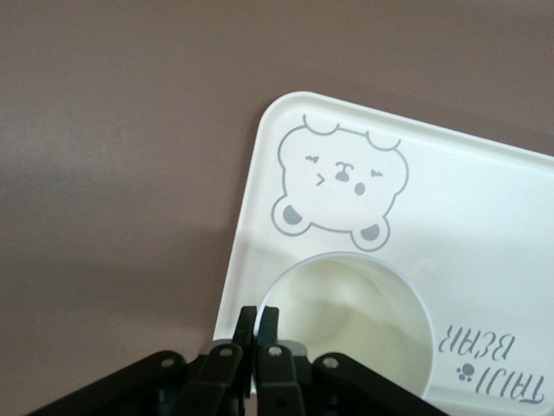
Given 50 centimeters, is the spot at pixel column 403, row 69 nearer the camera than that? Yes
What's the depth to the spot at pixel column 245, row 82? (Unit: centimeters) 24.7 centimeters
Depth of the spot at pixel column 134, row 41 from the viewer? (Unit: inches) 9.3 inches
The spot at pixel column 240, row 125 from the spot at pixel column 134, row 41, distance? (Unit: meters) 0.095 meters
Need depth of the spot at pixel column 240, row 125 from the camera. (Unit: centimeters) 24.7 centimeters
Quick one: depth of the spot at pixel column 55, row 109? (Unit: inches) 9.2 inches
